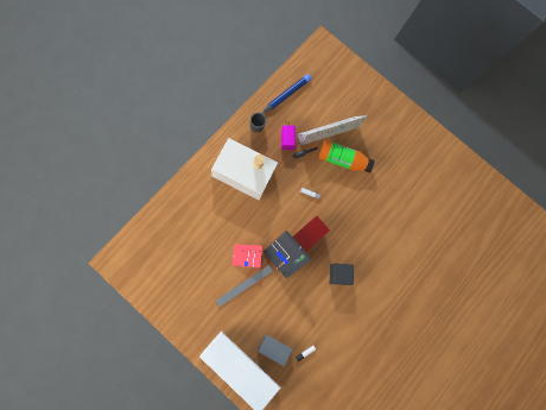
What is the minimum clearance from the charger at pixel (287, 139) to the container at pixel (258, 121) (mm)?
~38 mm
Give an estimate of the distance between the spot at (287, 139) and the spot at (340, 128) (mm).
~119 mm
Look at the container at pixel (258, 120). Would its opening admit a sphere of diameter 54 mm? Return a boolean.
False
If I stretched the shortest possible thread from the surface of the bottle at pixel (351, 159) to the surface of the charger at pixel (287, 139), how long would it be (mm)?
~58 mm
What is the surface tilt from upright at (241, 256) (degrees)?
~63 deg
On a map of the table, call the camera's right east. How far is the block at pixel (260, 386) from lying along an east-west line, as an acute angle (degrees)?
~41 deg
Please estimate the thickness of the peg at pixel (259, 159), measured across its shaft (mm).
~21 mm
